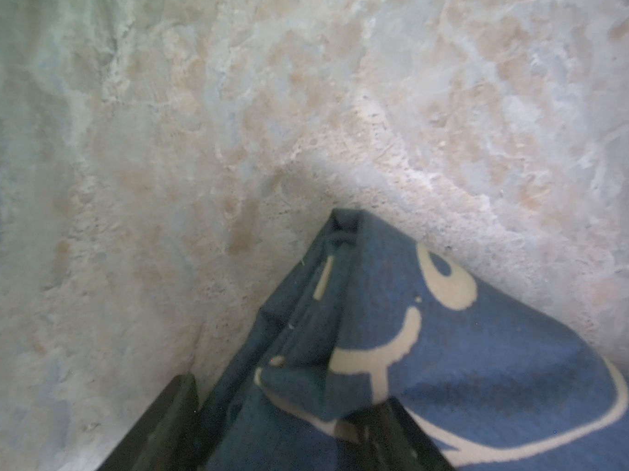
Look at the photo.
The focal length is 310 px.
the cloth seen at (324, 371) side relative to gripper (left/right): right
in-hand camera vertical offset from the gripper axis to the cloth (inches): up by 0.7
